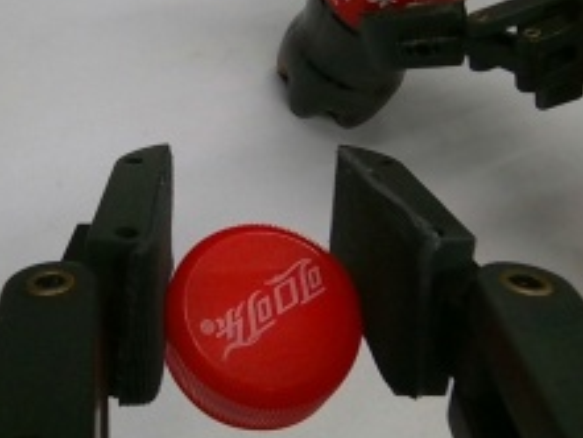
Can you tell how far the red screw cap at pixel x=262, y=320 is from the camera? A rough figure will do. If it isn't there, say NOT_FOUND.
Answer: It's 9 cm away.
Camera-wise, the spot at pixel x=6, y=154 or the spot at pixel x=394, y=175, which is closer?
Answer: Should be the spot at pixel x=394, y=175.
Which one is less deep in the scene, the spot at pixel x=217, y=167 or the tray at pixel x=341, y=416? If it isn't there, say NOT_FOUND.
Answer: NOT_FOUND
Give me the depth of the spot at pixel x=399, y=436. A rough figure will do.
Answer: Close to 24 cm.
